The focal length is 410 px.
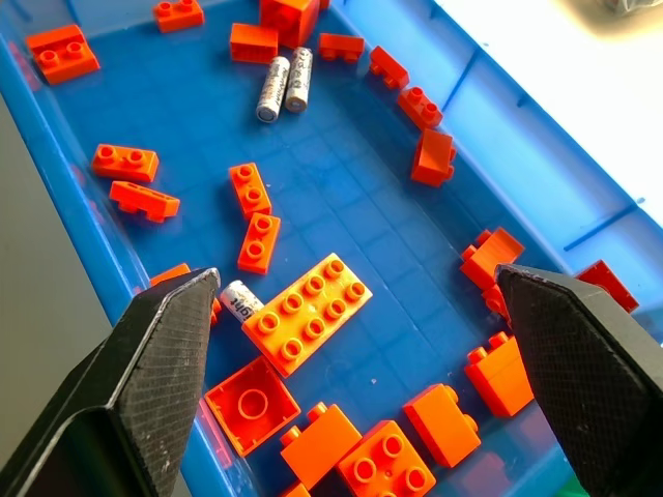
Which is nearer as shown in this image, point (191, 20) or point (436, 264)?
point (436, 264)

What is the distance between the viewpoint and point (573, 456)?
0.240 ft

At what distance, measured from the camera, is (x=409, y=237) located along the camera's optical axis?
0.228 metres

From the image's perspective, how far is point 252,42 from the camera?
260 millimetres

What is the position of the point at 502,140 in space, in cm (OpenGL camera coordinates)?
(9.8, 6.1, -22.7)

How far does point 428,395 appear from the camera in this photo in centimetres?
17.9

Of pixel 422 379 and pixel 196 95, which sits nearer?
pixel 422 379

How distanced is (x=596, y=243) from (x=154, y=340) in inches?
8.66

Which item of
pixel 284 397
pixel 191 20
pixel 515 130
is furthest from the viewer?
pixel 191 20

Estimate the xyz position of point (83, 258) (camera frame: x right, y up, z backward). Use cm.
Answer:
(-9.0, -0.3, -14.9)

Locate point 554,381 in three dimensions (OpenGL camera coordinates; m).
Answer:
(0.044, -0.026, -0.078)

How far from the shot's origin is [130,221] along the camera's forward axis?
20.6 cm

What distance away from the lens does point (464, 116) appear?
0.787 ft

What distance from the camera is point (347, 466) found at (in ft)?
0.522

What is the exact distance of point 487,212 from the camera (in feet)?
0.778

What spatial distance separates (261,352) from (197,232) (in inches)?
2.77

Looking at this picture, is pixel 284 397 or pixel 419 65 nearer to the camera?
pixel 284 397

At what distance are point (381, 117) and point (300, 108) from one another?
2.05 inches

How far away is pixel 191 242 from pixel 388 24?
7.20 inches

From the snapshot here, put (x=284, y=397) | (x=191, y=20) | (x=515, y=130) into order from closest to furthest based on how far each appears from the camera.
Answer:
(x=284, y=397), (x=515, y=130), (x=191, y=20)

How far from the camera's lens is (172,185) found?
22.1 centimetres

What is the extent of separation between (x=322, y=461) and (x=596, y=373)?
0.401 feet

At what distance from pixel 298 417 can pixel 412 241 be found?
0.110m
